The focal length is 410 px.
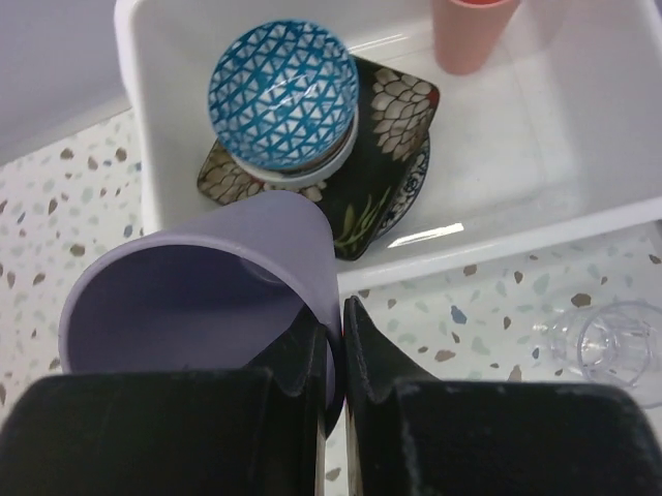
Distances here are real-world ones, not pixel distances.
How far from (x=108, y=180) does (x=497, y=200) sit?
463mm

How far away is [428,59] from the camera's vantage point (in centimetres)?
45.9

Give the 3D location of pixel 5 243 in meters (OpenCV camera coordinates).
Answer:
(-0.426, -0.014, 0.514)

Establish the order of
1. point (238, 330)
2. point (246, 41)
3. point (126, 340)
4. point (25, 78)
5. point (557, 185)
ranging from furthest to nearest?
1. point (25, 78)
2. point (557, 185)
3. point (246, 41)
4. point (238, 330)
5. point (126, 340)

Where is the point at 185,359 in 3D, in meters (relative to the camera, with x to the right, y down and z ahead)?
(-0.058, 0.040, 0.154)

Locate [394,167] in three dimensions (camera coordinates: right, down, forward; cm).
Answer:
(5.2, -8.2, 38.4)

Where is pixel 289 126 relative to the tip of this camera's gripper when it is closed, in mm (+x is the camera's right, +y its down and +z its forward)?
(-37, -116, 164)

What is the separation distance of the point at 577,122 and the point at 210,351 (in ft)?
1.424

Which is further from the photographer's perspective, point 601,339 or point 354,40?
point 354,40

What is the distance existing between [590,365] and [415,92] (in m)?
0.320

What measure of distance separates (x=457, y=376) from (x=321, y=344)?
0.360 metres

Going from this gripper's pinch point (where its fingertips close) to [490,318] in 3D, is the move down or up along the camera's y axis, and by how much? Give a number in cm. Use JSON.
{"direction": "down", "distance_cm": 4.9}

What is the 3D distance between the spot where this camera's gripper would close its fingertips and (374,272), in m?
0.150

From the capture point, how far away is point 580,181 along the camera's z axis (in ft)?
1.371

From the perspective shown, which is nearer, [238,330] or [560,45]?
[238,330]

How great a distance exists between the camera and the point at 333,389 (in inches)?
4.38

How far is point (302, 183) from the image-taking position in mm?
362

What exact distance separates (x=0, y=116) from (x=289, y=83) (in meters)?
0.415

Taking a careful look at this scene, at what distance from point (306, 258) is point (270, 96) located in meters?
0.234

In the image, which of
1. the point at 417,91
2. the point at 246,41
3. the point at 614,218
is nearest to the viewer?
the point at 614,218

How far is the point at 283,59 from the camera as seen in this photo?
32.7 centimetres

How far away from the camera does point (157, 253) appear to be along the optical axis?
139 millimetres

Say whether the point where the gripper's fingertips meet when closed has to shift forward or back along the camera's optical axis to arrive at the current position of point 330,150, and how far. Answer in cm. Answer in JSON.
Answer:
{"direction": "forward", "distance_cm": 16.6}

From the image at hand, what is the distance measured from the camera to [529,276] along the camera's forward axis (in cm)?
42.0

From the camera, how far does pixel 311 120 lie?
12.29 inches

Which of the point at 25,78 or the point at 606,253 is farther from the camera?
the point at 25,78

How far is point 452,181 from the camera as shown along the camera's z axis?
440 mm
